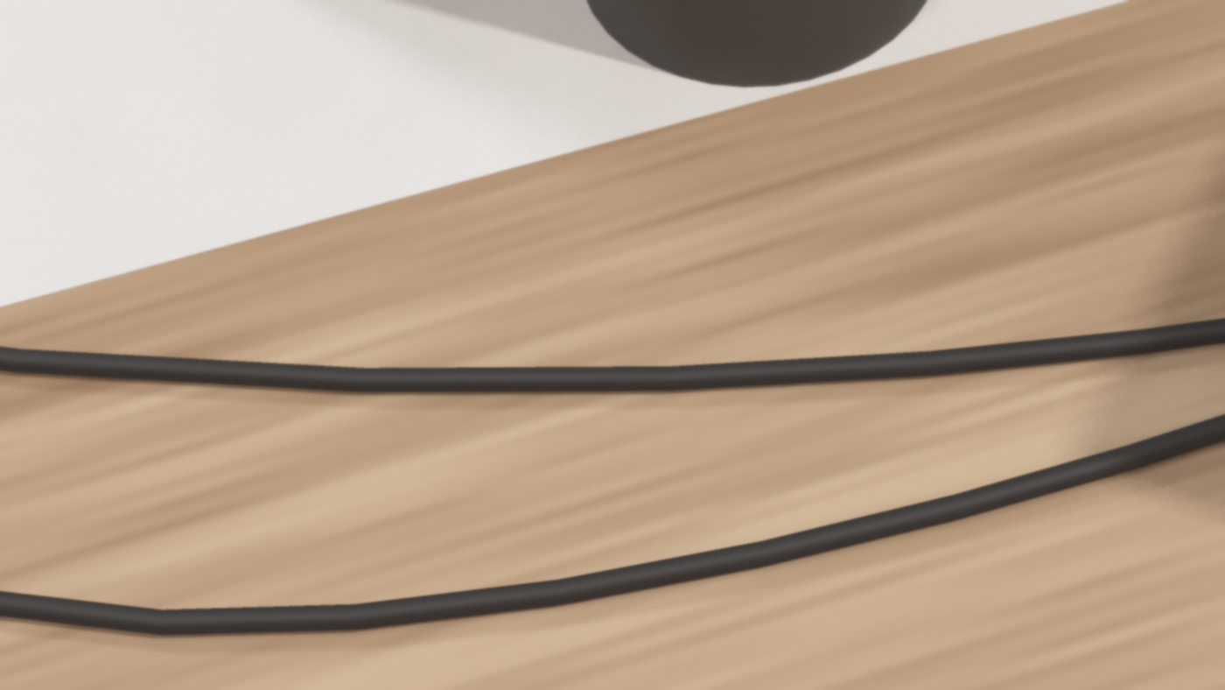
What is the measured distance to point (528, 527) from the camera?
40.3 centimetres

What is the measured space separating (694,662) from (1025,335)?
0.07 metres

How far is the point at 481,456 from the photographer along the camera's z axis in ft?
1.35

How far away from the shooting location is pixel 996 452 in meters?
0.40

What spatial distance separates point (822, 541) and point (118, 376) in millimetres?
110

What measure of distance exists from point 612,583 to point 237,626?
53 mm

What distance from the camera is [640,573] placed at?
1.287 feet

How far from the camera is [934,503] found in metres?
0.40

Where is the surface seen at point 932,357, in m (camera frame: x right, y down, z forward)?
(0.046, 0.002, 0.409)

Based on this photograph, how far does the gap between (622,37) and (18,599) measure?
132mm

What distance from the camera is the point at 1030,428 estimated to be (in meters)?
0.41

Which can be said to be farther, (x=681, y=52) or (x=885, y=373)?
(x=681, y=52)

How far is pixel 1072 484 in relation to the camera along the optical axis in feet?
1.30

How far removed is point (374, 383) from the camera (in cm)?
41.6

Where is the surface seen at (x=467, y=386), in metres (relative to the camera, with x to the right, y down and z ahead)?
(-0.021, 0.006, 0.415)

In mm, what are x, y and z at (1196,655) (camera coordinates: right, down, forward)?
(79, 42, 381)

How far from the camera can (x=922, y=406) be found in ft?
1.34

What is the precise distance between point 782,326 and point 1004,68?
0.197ft

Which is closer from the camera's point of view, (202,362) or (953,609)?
(953,609)

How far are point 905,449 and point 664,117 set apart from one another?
7.3cm

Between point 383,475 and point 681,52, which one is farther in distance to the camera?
point 681,52
